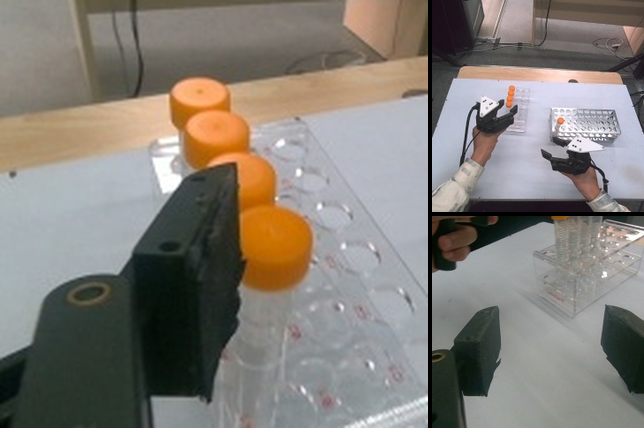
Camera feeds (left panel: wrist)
Q: Range to the spot at pixel (x=304, y=19)? A rough figure will do.
A: 90in
Q: Where along the depth axis is the spot at pixel (x=337, y=34), counting from the camera? A rough figure will do.
A: 86in
Q: Camera-to-spot at pixel (x=55, y=201) range? A rough figure will do.
A: 13in
